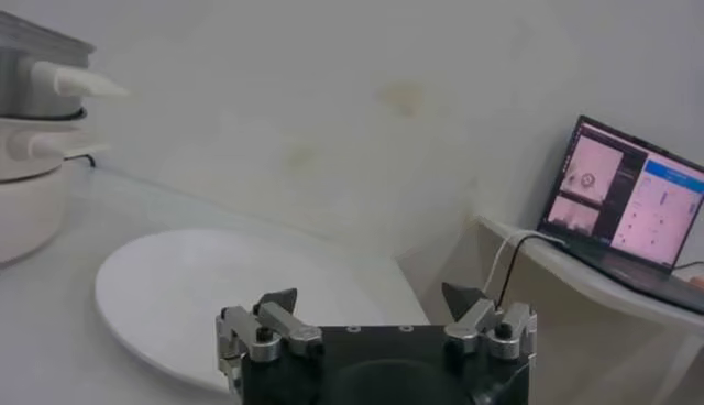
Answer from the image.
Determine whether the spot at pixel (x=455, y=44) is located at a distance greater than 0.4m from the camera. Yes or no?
Yes.

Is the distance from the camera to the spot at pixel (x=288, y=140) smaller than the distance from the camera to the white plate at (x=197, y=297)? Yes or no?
No.

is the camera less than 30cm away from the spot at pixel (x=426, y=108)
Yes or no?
No.

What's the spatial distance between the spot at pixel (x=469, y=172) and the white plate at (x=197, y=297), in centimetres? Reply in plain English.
The direct distance between the spot at pixel (x=469, y=172) and the white plate at (x=197, y=297) works out to 57cm.

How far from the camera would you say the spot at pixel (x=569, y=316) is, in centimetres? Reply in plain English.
In camera coordinates, the spot at pixel (x=569, y=316) has a depth of 84cm.

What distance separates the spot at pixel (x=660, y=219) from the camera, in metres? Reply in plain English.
The distance between the lens and the spot at pixel (x=660, y=219) is 0.78m.

